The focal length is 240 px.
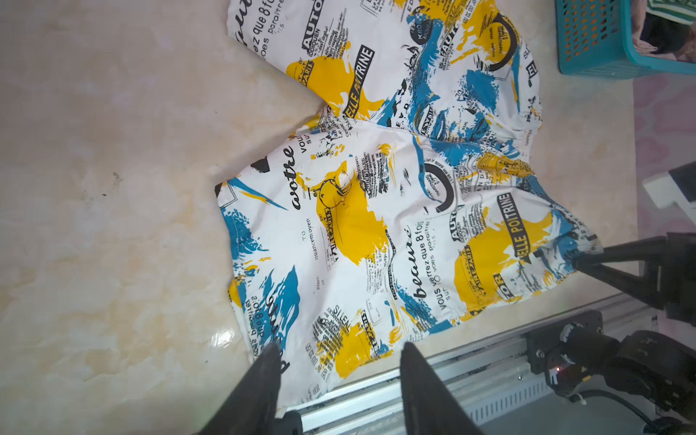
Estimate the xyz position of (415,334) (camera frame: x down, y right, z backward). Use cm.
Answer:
(15.7, 10.7, -34.8)

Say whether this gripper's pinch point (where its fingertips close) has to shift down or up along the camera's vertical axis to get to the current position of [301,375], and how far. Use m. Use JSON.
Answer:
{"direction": "down", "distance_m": 0.128}

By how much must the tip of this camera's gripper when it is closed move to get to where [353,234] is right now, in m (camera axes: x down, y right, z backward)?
(-0.030, 0.017, -0.208)

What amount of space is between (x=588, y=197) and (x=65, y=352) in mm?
822

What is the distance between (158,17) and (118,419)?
0.402 meters

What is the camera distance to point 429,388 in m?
0.069

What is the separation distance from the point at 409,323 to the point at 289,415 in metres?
0.187

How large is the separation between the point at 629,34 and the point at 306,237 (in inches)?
20.76

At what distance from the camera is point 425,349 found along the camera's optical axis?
37.2 cm

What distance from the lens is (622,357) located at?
1.179 feet

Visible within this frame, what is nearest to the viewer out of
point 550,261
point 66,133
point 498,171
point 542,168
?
point 66,133

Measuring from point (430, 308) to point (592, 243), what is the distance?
0.206 meters

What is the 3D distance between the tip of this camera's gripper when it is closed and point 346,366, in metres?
0.253

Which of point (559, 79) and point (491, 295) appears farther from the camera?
point (559, 79)

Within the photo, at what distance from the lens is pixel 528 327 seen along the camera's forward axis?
43.6cm

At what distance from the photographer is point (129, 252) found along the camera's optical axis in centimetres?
25.7

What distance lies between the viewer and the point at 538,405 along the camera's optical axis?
0.443m

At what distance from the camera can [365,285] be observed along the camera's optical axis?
313 mm

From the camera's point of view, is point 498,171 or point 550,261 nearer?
point 550,261

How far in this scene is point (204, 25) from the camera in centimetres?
27.4

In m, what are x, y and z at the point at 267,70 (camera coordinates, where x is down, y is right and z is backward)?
(-0.166, -0.089, -0.295)

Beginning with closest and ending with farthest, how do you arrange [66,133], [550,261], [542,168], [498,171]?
[66,133], [550,261], [498,171], [542,168]

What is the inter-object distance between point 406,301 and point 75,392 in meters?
0.373

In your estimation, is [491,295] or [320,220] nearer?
[320,220]

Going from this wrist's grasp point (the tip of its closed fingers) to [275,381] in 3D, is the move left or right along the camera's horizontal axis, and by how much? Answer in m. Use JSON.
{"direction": "left", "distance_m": 0.023}

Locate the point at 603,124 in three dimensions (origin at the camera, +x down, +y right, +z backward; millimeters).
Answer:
(-175, 536, -495)

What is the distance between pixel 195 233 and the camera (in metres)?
0.275
